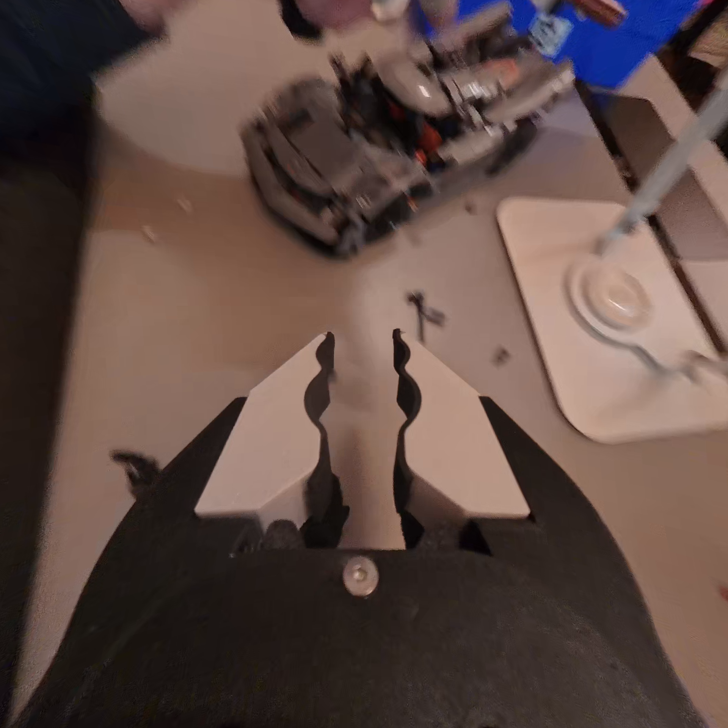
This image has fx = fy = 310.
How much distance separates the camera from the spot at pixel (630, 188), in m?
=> 0.340 meters, roughly.
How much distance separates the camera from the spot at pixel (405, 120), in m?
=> 0.236 meters, roughly.
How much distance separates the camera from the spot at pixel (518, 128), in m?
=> 0.270 meters, roughly.
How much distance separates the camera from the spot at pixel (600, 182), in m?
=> 0.331 meters, roughly.
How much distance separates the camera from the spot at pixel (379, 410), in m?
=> 0.209 meters, roughly.
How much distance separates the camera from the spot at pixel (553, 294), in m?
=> 0.264 meters, roughly.
